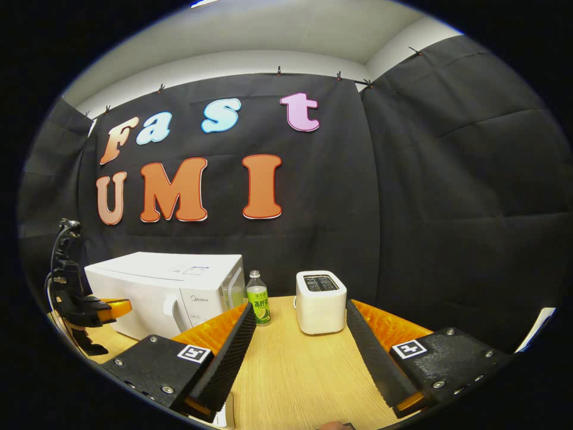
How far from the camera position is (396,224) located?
76.0 cm

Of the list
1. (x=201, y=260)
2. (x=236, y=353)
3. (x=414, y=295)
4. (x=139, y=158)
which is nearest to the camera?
(x=236, y=353)

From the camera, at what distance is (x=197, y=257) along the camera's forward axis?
0.518 m

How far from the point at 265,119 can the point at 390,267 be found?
3.240 feet

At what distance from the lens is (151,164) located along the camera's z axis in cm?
73.2

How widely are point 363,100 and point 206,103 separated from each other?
37.19 inches

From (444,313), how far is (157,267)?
975mm

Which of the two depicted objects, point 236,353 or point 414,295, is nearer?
point 236,353

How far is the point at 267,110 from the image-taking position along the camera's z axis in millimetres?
819

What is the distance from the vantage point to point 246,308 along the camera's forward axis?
13.6 cm

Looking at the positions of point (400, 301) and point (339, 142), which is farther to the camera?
point (339, 142)

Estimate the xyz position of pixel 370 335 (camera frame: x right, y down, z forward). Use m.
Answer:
(0.049, 0.082, 0.085)

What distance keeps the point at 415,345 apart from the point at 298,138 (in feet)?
2.988

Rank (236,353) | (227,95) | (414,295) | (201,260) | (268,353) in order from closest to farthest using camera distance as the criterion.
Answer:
(236,353), (268,353), (201,260), (414,295), (227,95)

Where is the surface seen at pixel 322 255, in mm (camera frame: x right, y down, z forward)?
(156, 205, 817)

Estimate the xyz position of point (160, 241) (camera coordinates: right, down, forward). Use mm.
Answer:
(-601, 137, 757)

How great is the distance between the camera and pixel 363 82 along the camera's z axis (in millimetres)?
935

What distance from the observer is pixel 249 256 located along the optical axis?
2.575ft

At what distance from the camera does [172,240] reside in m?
0.763

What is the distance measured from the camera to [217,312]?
292 mm

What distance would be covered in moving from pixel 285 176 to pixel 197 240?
19.55 inches

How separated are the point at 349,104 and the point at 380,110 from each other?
185 mm

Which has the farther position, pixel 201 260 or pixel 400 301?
pixel 400 301
